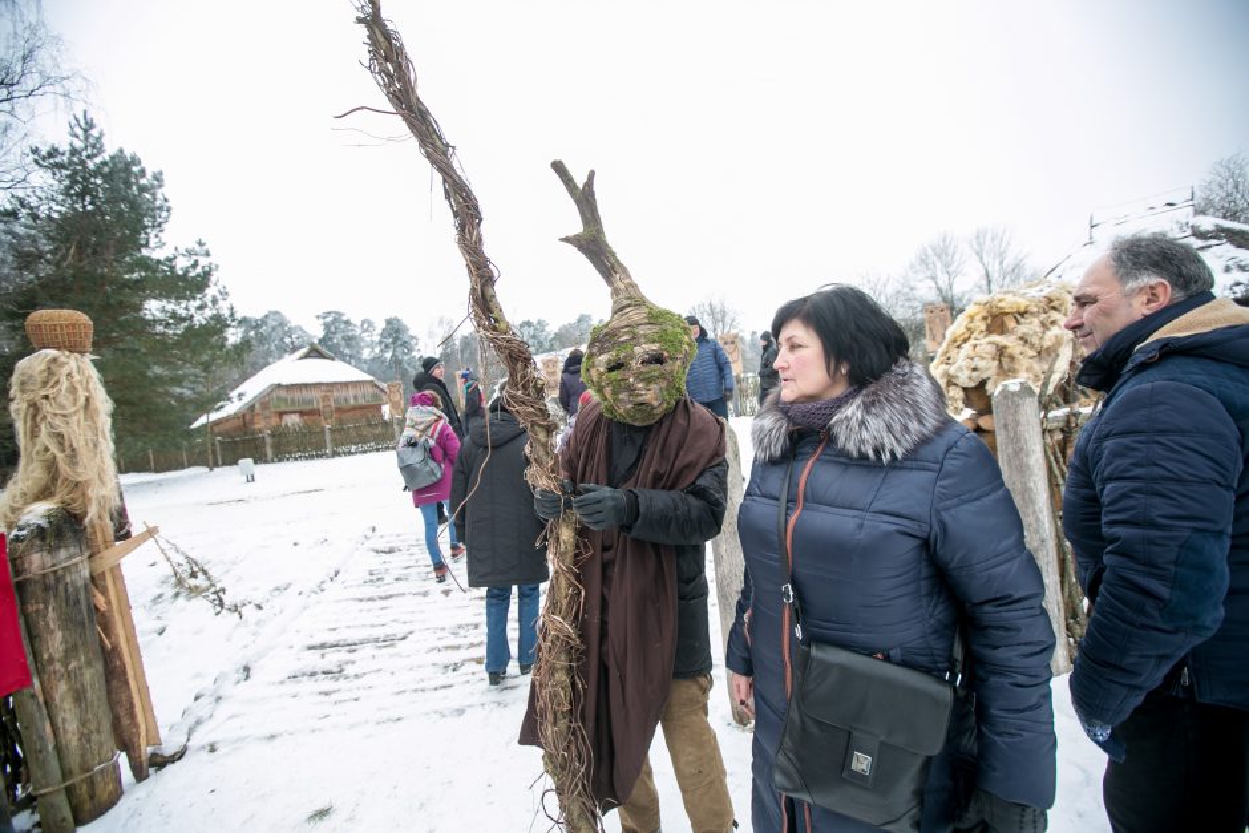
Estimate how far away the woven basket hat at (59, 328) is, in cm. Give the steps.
Edge pixels: (24, 327), (93, 332)
Real span ≈ 37.5 cm
Span in pixels = √((93 − 24)² + (332 − 327)²) = 69 px
Focal length ≈ 530 px
Depth = focal length × real span ÷ span in pixels = 530 × 37.5 ÷ 69 = 288.0 cm
